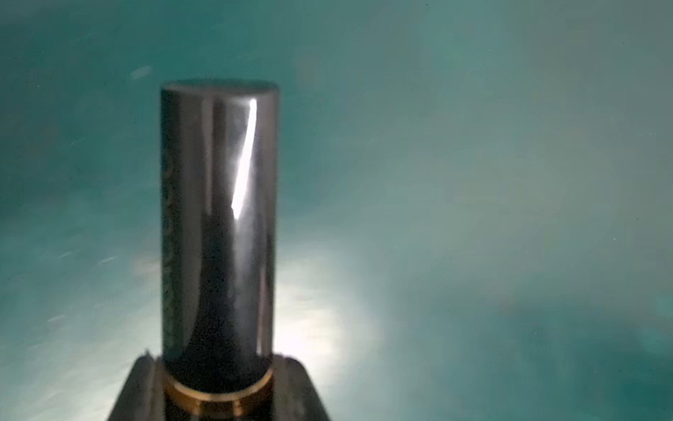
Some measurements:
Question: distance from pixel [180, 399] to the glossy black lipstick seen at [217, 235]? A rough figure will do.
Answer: 28 mm

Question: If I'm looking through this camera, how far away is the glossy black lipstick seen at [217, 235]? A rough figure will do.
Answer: 74 mm

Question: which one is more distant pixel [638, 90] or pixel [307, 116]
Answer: pixel [638, 90]

